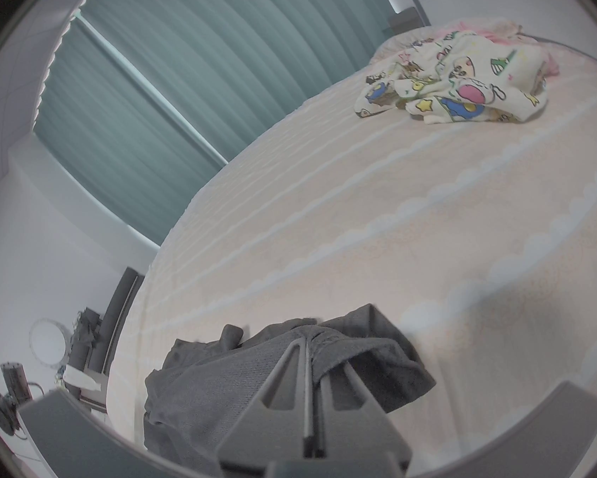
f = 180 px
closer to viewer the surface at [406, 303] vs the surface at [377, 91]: the surface at [406, 303]
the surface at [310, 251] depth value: 17.1cm
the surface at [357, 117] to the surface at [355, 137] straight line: 9.9cm
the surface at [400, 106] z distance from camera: 23.0cm
